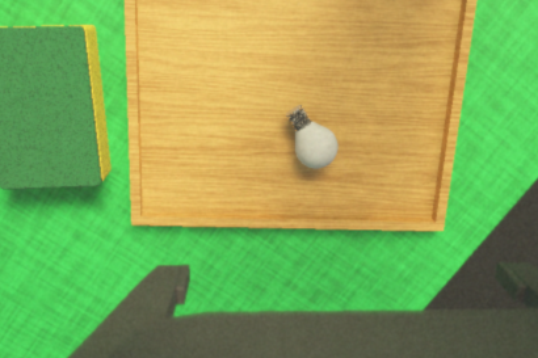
Query: If the gripper moves 10 cm in the direction it points, is it still short of the sponge, or not? True or false?
Result: True.
Query: Would the hand remain short of the tray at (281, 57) following a 60 cm forward move along its axis? True or false?
Result: False.
Query: gripper pushed 30 cm where it points... still short of the bulb? True or false?
Result: False.
Query: The gripper should point straight at the sponge. How far must it move in each in-plane direction (centimetres)? Tell me briefly.
Result: Adjust 16.5 cm left and 1.1 cm up.
